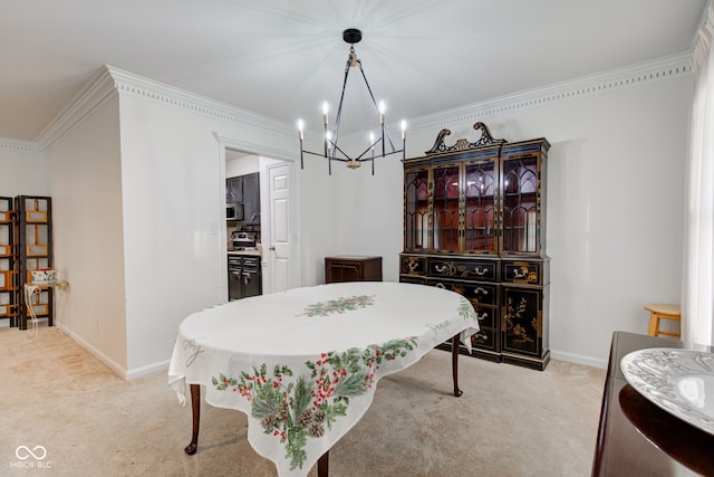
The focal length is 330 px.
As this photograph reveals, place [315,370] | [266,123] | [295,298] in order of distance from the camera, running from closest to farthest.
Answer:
[315,370], [295,298], [266,123]

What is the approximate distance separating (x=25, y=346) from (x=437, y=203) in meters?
4.64

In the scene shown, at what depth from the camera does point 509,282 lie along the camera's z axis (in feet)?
9.73

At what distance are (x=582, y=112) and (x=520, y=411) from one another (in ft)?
8.23

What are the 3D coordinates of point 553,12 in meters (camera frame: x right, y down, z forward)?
(1.16, -1.32, 1.96)

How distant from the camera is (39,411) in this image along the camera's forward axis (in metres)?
2.24

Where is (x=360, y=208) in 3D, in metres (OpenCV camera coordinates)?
(0.05, -0.39, 4.36)

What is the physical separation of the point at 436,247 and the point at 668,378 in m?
2.70

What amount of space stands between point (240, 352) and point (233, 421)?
120 cm

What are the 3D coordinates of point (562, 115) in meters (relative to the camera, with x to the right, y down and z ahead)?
(1.85, -1.10, 2.99)

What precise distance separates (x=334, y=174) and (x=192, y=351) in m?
3.57

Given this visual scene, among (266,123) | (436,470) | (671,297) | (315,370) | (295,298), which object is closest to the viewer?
(315,370)

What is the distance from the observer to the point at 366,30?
2113 mm

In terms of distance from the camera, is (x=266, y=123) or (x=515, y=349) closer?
(x=515, y=349)

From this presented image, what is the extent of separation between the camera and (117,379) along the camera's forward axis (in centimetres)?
274

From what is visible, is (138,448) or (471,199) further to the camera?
(471,199)

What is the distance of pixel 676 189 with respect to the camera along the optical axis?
8.38 ft

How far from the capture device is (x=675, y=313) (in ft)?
7.66

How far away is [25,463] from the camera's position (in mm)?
1747

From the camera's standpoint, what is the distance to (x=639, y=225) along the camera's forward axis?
2693 millimetres

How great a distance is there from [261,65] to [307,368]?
7.60ft

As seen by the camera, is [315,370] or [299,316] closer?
[315,370]

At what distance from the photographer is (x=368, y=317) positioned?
5.57ft
